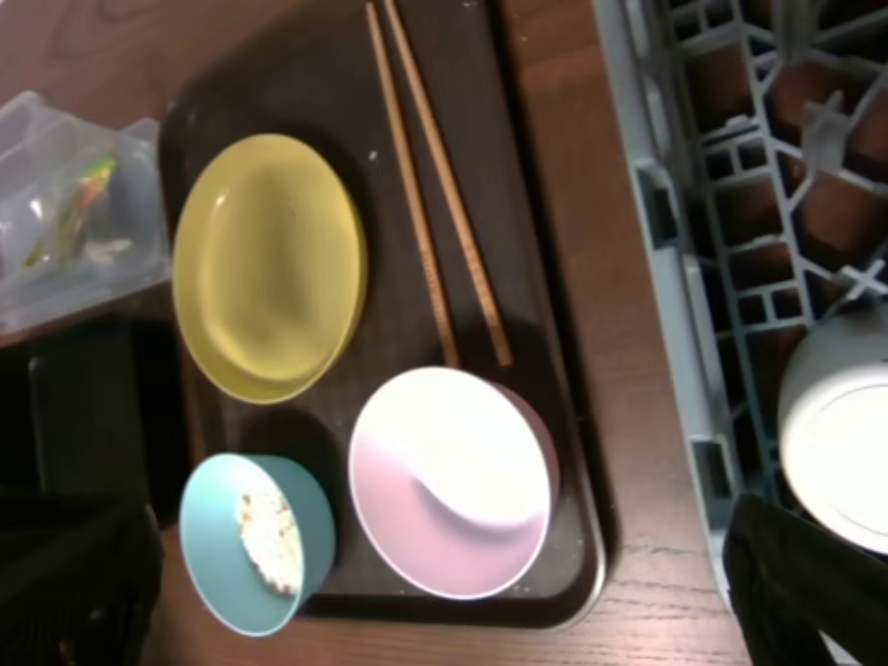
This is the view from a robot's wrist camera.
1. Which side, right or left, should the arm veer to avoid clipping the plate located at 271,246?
Right
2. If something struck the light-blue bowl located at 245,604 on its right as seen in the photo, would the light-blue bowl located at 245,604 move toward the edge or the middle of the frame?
The edge
